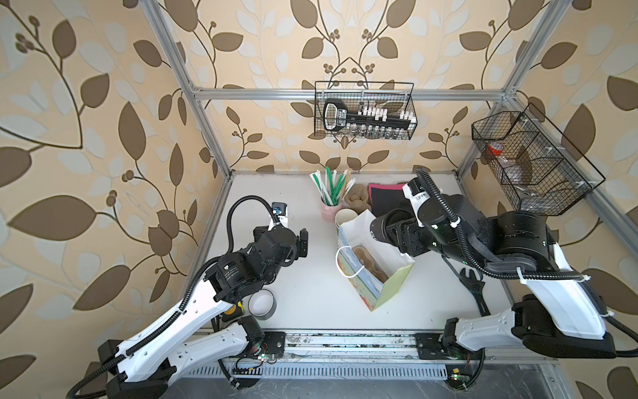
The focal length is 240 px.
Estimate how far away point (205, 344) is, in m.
0.551
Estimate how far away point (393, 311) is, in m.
0.823
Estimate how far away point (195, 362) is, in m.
0.517
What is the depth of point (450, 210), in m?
0.343
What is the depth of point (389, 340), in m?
0.763
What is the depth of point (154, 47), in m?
0.773
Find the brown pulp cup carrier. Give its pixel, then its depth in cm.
(366, 258), 90.6 cm
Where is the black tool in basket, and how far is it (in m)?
(336, 116), 0.857 m
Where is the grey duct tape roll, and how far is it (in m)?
(262, 304), 0.841 m
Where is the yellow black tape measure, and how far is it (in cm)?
(232, 312), 79.5 cm
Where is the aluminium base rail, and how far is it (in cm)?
(277, 345), 75.2 cm
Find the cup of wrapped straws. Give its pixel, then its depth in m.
(332, 187), 0.991 m
